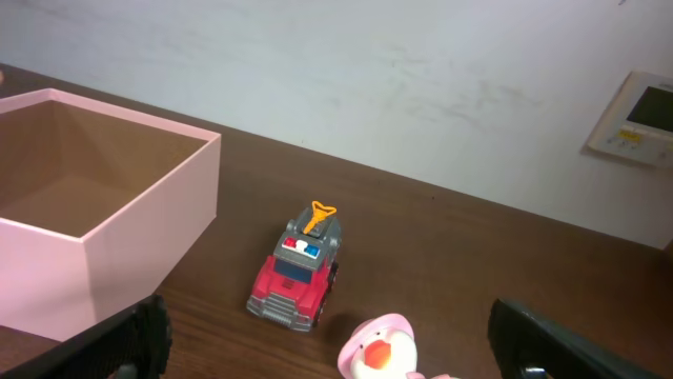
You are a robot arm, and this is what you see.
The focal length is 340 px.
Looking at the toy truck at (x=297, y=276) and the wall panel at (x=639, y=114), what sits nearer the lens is the toy truck.
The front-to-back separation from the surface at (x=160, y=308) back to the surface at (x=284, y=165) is 0.47 metres.
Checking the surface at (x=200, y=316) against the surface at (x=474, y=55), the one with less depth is the surface at (x=200, y=316).
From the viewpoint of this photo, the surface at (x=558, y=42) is 0.50 metres away.
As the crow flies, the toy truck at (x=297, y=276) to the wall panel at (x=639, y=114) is 0.58 metres.
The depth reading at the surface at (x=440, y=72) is 0.54 metres.
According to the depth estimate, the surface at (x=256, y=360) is 0.26 metres from the camera.
